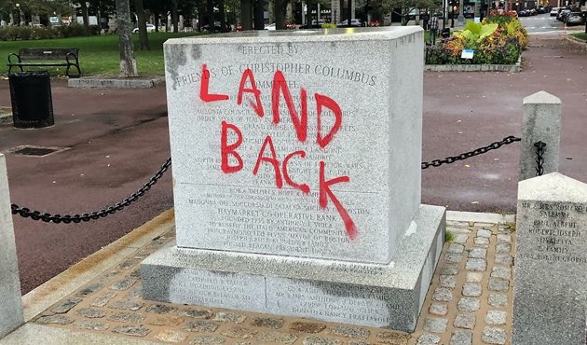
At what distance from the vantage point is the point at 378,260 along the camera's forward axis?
477 centimetres

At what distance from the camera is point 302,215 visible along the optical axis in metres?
4.88

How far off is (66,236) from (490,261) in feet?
13.2

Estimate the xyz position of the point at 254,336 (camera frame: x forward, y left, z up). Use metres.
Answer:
(4.48, 0.25, -1.07)

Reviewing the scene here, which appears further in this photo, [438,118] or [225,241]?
[438,118]

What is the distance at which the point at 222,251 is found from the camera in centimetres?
514

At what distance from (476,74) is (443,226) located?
667 inches

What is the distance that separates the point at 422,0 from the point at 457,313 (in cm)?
4999

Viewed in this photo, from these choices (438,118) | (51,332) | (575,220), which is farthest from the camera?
(438,118)

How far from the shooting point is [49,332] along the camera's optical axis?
14.9 ft

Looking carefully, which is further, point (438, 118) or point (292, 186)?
point (438, 118)

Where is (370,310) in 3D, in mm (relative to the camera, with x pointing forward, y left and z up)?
(4562, -511, -921)

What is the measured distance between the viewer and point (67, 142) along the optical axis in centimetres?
1176

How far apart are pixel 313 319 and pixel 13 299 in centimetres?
202

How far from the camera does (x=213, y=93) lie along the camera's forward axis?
489 centimetres

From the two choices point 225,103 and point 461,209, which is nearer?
point 225,103

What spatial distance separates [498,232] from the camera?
6.43 metres

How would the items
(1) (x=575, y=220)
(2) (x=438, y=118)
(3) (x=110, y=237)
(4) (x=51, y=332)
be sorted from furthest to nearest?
(2) (x=438, y=118), (3) (x=110, y=237), (4) (x=51, y=332), (1) (x=575, y=220)

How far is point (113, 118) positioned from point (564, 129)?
878cm

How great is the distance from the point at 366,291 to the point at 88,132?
9304mm

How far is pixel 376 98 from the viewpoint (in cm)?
451

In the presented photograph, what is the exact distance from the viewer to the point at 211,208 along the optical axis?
5.11 m

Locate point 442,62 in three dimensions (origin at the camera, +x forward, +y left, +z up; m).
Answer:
(23.94, -5.19, 3.82)
